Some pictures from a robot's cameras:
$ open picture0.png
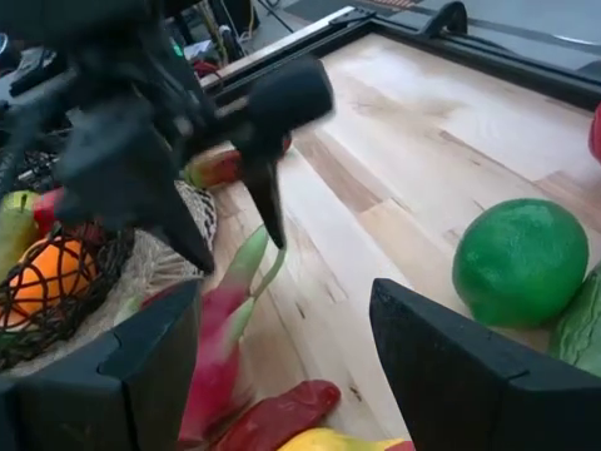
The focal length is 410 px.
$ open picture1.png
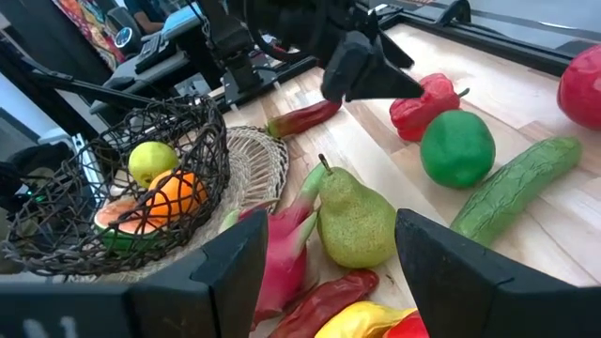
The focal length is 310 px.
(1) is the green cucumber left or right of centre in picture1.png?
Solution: right
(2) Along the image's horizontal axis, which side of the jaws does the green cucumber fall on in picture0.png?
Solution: right
